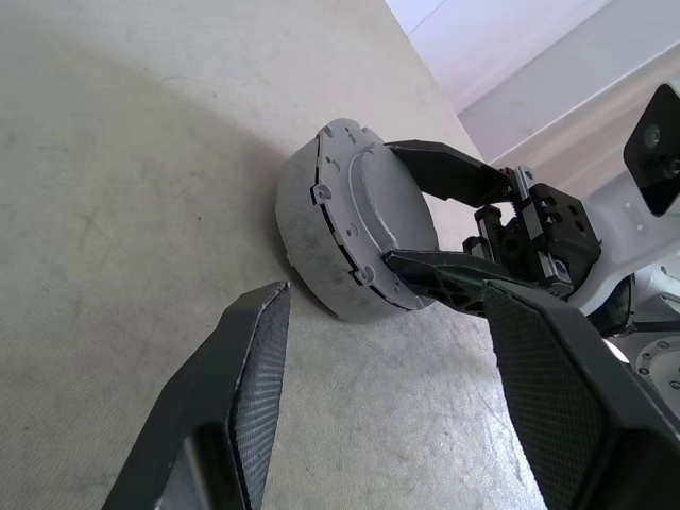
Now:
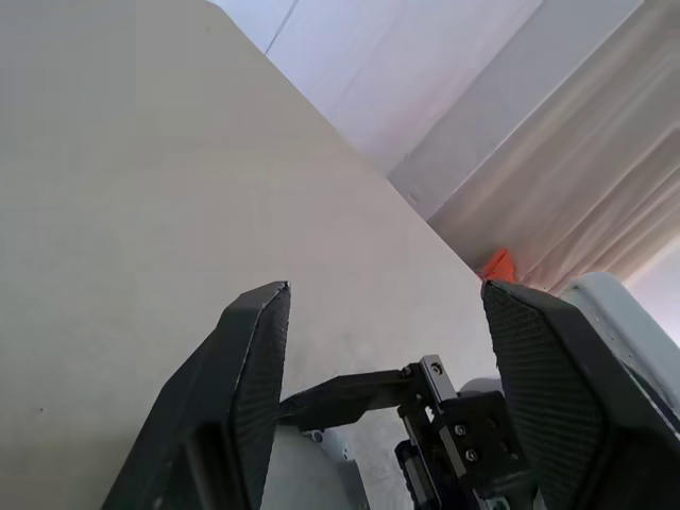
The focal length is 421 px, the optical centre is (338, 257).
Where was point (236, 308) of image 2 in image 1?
on the gripper
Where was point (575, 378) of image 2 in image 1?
on the gripper
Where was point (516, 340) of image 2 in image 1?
on the gripper
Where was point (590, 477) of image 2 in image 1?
on the gripper
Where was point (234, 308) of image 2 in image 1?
on the gripper
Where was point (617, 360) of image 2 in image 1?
on the gripper
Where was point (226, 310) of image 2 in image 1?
on the gripper
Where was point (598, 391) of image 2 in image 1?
on the gripper
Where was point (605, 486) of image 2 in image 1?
on the gripper
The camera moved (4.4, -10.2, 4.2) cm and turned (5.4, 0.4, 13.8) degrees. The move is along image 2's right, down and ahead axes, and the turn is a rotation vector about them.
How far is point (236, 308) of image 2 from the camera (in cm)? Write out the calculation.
In image 1: it moves with the camera, so can't triangulate
Depth ≈ 7.9 cm
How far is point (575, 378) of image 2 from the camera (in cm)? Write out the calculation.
In image 1: it moves with the camera, so can't triangulate
Depth ≈ 6.4 cm
